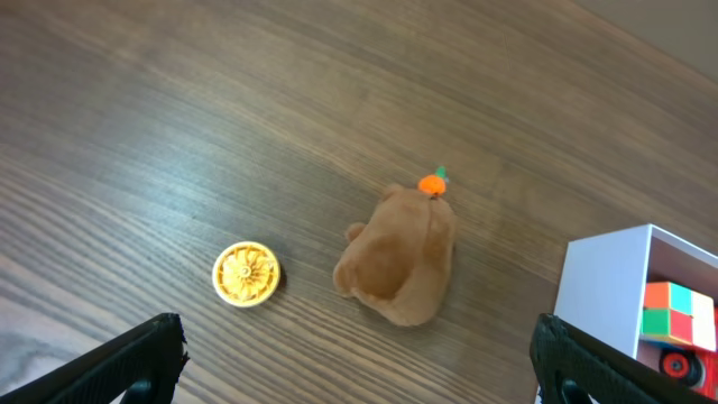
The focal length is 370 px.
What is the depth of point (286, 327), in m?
0.30
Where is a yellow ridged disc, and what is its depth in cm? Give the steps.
Location: (245, 271)
Edges: (222, 297), (270, 250)
Apparent size = sqrt((270 - 222)^2 + (297 - 250)^2) = 67 px
True size ≈ 5.0 cm
Depth = focal length * true size / apparent size = 370 * 5.0 / 67 = 27.6 cm
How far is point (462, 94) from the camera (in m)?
0.41
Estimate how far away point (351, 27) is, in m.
0.41
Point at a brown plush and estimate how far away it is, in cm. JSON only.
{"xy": [393, 271], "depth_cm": 25.2}
